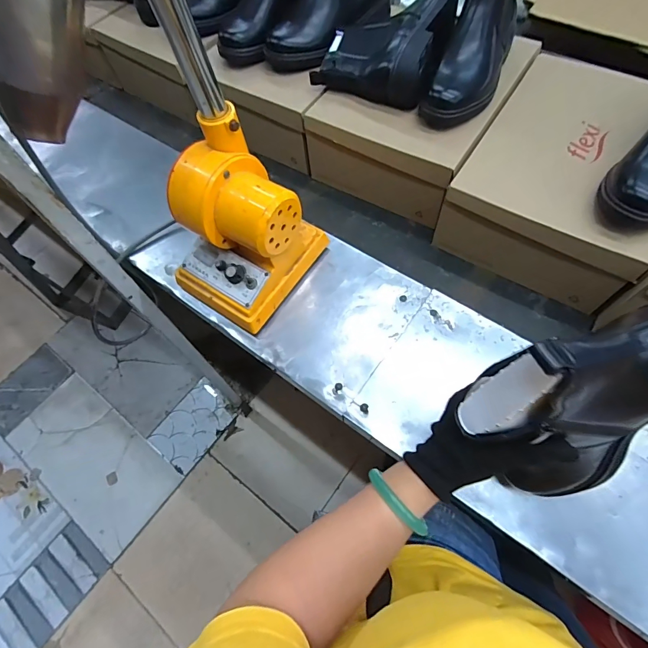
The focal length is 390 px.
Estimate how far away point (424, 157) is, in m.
0.595
